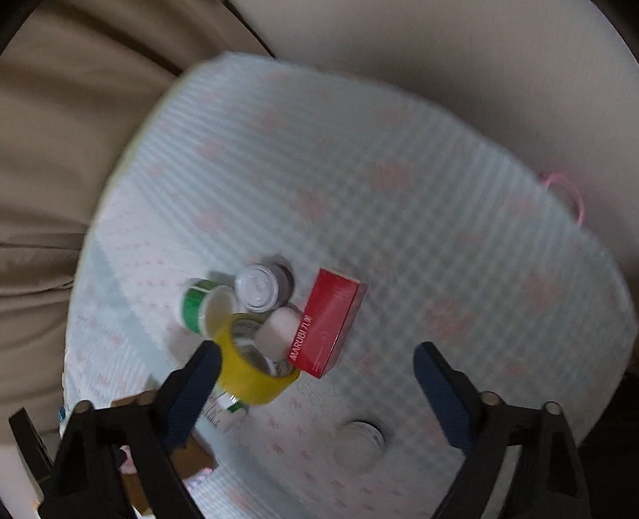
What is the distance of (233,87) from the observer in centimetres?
39.9

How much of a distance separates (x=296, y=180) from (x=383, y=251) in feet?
0.483

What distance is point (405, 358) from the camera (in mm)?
257

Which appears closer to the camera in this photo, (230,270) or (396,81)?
(230,270)

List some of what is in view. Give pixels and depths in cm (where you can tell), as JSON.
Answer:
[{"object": "tape roll", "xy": [250, 369], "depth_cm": 21.4}, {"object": "clear-lidded jar", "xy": [259, 288]}, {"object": "red box", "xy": [327, 323], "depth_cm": 24.0}]

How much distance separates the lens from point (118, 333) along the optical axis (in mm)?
441

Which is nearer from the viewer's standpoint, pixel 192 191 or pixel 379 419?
pixel 379 419

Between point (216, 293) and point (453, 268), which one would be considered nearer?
point (453, 268)

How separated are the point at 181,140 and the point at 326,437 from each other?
0.576m

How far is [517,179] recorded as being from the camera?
0.233 meters

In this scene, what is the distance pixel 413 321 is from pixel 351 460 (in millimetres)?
204

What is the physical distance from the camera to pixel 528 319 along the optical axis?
0.209 m

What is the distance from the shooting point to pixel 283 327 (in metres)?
0.270

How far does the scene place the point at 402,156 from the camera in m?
0.284

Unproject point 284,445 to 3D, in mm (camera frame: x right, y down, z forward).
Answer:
(-50, 270, 296)

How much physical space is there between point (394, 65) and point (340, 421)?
2.059 feet

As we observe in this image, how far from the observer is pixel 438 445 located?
224mm

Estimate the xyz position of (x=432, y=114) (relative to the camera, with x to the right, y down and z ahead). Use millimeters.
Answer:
(151, -197, 277)
